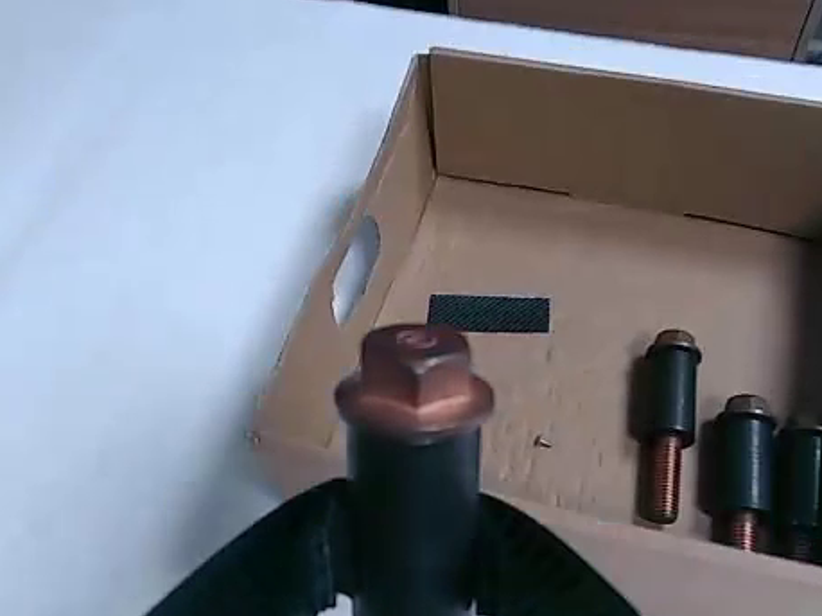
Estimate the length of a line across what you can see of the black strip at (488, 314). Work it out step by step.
True size ≈ 5.2 cm
Endpoints: (428, 314), (550, 314)
Size in the image = 550 − 428 = 122 px
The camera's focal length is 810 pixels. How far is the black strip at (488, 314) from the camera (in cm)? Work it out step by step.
Distance from the camera = focal length × true size ÷ size in the image = 810 × 5.2 ÷ 122 = 34.5 cm
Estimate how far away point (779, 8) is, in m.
1.196
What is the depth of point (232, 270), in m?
0.369
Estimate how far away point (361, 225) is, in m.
0.323
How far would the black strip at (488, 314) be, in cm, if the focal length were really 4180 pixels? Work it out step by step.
Distance from the camera = focal length × true size ÷ size in the image = 4180 × 5.2 ÷ 122 = 178.2 cm
